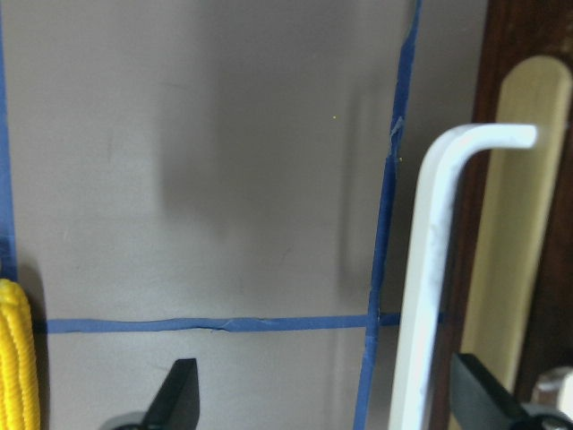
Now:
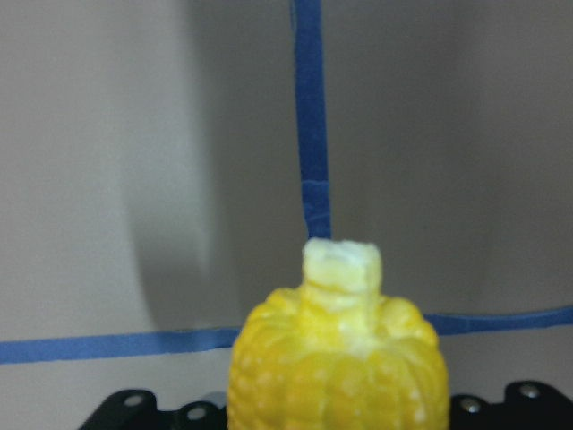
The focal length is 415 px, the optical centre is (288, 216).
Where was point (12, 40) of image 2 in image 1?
out of view
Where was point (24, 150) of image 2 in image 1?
out of view
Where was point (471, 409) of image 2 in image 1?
on the gripper
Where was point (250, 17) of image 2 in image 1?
out of view
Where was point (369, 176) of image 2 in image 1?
[42, 235]
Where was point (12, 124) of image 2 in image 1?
out of view
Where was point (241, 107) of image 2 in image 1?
out of view
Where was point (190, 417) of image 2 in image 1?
on the gripper
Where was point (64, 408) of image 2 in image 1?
out of view
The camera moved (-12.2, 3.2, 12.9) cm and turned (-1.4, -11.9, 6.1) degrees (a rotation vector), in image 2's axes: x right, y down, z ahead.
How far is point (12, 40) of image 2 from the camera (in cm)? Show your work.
Same point in image 1: out of view, so can't triangulate
Depth ≈ 13.6 cm
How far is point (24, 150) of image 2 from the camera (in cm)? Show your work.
Same point in image 1: out of view, so can't triangulate
Depth ≈ 14.5 cm
